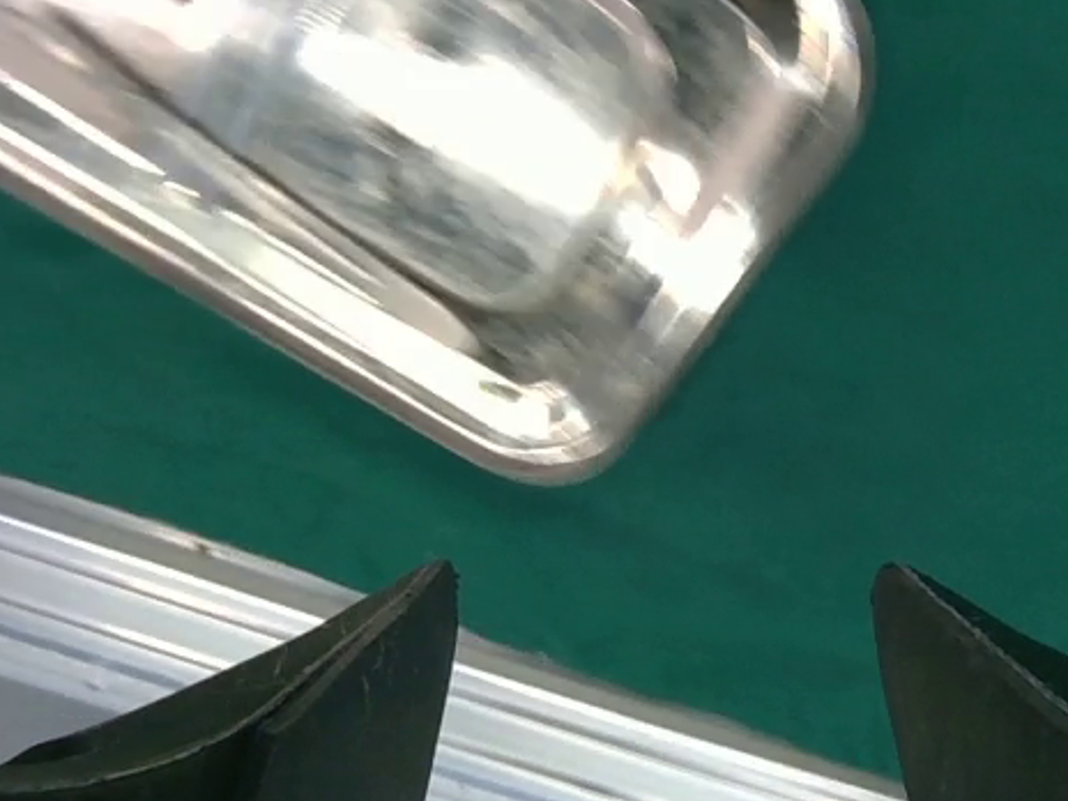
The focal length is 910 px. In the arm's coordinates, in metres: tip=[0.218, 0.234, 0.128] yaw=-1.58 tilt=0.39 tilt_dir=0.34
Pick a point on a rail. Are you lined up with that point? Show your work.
Rail: at (611, 758)
Going straight down, the gripper lands at: (726, 336)
Offset right in the picture ≈ -0.041 m
Offset up in the picture ≈ -0.179 m
Picture right, in the arm's axes = (cos(yaw), sin(yaw)) = (cos(-1.58), sin(-1.58)) = (-0.009, -1.000)
Picture up, in the arm's axes = (-sin(yaw), cos(yaw)) = (1.000, -0.009)
Move = offset right * picture right + offset up * picture up = -0.041 * (-0.009, -1.000) + (-0.179) * (1.000, -0.009) = (-0.179, 0.043) m
Target = tip + move = (0.218, 0.234) + (-0.179, 0.043) = (0.039, 0.277) m
Length of the move = sqrt((-0.179)^2 + 0.043^2) = 0.184 m
Lined up (within 0.02 m)? 0.184 >= 0.02, so no
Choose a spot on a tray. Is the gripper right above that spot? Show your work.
Tray: at (424, 159)
Going straight down, the gripper lands at: (726, 336)
Offset right in the picture ≈ -0.078 m
Offset up in the picture ≈ 0.046 m
Picture right, in the arm's axes = (cos(yaw), sin(yaw)) = (cos(-1.58), sin(-1.58)) = (-0.009, -1.000)
Picture up, in the arm's axes = (-sin(yaw), cos(yaw)) = (1.000, -0.009)
Move = offset right * picture right + offset up * picture up = -0.078 * (-0.009, -1.000) + 0.046 * (1.000, -0.009) = (0.047, 0.078) m
Target = tip + move = (0.218, 0.234) + (0.047, 0.078) = (0.265, 0.312) m
Length of the move = sqrt(0.047^2 + 0.078^2) = 0.091 m
Lined up (within 0.02 m)? 0.091 >= 0.02, so no
